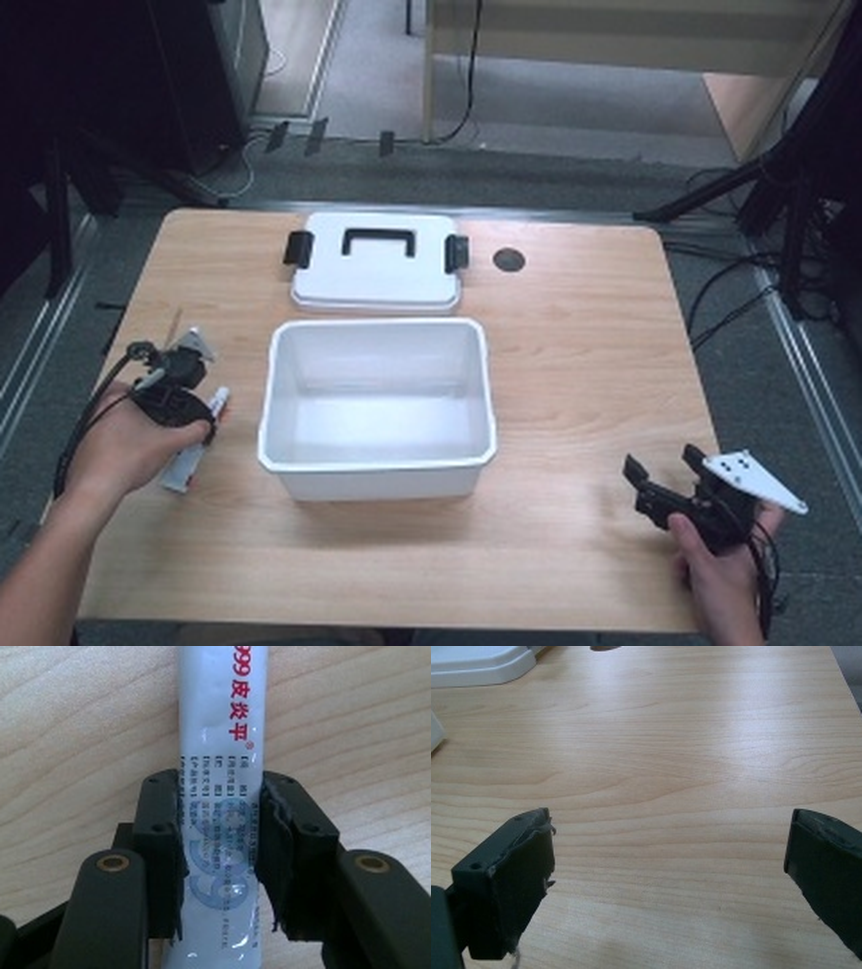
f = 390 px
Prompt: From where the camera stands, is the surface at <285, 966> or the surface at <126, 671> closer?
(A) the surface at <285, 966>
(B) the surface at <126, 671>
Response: B

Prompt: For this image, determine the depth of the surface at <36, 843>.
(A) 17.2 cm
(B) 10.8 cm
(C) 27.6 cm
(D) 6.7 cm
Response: B

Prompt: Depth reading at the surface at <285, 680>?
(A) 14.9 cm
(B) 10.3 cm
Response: B

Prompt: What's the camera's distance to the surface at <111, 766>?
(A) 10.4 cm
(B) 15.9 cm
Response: A

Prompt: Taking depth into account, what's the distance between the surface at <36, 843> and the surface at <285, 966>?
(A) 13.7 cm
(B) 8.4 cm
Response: B

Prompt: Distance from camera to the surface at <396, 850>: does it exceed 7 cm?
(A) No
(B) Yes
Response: B

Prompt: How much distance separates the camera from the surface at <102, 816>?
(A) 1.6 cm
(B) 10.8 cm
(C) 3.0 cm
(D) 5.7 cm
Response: B

